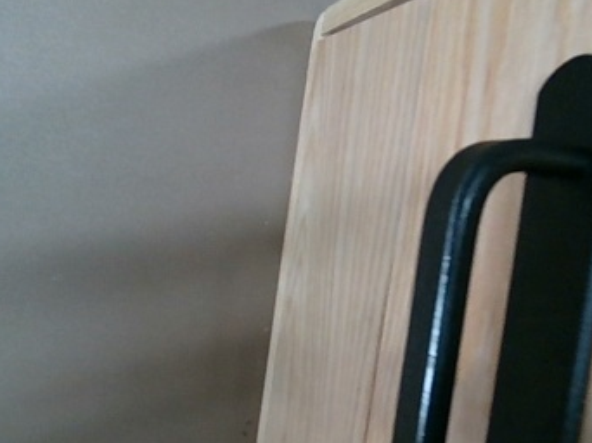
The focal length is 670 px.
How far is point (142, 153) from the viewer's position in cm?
37.7

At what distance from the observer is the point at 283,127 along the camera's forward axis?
0.400 metres

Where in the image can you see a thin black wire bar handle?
(442, 362)

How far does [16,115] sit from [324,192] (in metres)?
0.163

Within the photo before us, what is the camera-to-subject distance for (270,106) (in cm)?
39.6

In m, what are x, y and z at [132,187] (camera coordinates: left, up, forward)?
(0.090, 0.018, 0.377)

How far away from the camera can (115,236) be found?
37.6 cm

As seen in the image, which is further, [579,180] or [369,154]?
[369,154]

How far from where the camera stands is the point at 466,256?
0.141m

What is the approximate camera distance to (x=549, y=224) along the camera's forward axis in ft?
0.520

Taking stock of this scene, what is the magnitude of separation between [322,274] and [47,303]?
15.3 centimetres

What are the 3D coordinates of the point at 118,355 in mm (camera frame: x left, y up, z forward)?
(101, -77, 383)

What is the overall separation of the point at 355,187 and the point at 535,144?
15.8 centimetres

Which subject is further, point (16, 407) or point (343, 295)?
point (16, 407)

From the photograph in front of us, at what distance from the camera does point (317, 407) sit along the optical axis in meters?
0.319

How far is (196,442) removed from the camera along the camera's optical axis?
404 millimetres

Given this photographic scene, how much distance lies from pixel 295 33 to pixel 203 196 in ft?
0.355

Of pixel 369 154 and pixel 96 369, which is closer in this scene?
pixel 369 154
